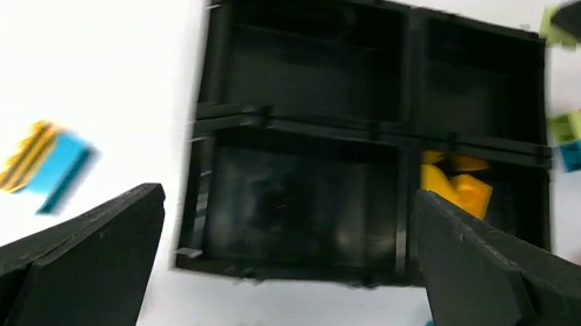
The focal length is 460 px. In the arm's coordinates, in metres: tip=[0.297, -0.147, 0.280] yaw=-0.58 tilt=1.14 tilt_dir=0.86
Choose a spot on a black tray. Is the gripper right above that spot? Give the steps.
Black tray: pixel (289, 200)
Where the gripper would land: (210, 236)
Error right in the picture: about 0.071 m
Error up in the picture: about 0.034 m
Picture right, in the arm's axes = (cos(yaw), sin(yaw)) = (cos(-0.58), sin(-0.58)) = (0.836, -0.548)
Picture up, in the arm's axes = (-sin(yaw), cos(yaw)) = (0.548, 0.836)
Move = error right * picture right + error up * picture up = 0.071 * (0.836, -0.548) + 0.034 * (0.548, 0.836) = (0.078, -0.010) m
New position = tip + move = (0.297, -0.147) + (0.078, -0.010) = (0.375, -0.157) m
Distance to move = sqrt(0.078^2 + (-0.010)^2) = 0.079 m
Lined up (within 0.02 m)? 0.079 >= 0.02, so no
